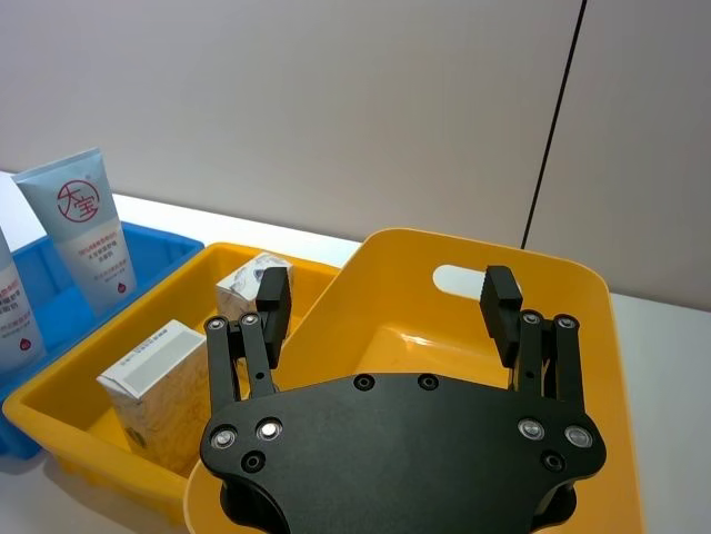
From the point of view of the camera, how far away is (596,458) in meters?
0.108

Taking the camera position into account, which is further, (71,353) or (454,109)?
(454,109)

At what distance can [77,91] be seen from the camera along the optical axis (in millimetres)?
627

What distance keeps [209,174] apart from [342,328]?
0.374 m

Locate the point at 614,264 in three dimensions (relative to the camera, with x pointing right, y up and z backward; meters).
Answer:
(0.285, 0.002, -0.480)

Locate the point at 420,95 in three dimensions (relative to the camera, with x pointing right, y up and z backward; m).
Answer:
(0.068, 0.185, -0.473)

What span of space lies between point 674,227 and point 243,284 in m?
0.424

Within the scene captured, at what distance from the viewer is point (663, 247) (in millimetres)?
451

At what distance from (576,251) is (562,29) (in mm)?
230

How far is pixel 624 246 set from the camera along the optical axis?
46.6cm

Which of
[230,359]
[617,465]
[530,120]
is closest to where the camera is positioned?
[230,359]

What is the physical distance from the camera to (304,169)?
57.2 cm

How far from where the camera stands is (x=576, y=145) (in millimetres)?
438

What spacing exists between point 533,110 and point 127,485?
18.35 inches

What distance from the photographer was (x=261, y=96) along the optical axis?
0.540 meters

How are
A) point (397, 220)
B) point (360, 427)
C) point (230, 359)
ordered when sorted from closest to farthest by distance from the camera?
point (360, 427) < point (230, 359) < point (397, 220)

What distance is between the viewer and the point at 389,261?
422mm

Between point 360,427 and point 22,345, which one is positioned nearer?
point 360,427

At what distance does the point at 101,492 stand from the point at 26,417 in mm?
77

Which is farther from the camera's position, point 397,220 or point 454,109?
point 397,220

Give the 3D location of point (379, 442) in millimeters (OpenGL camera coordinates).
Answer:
(6, -45, -110)

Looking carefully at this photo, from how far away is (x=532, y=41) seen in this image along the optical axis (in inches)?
16.05

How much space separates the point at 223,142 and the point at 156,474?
441mm
